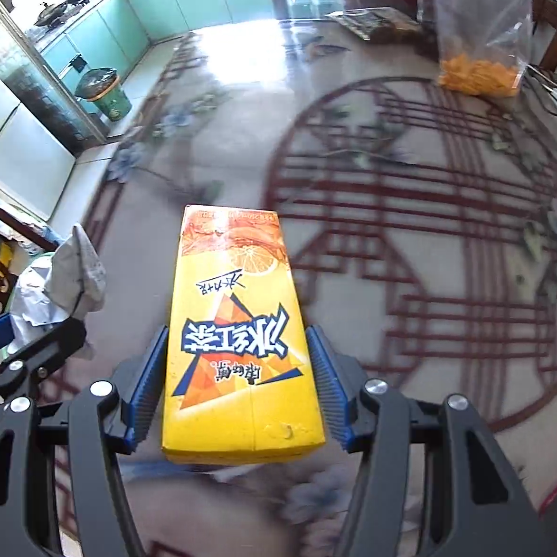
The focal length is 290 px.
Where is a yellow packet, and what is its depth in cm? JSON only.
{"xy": [240, 384], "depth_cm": 9.5}
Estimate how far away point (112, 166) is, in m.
0.364
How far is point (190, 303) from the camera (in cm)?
12.0
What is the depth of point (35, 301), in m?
0.129
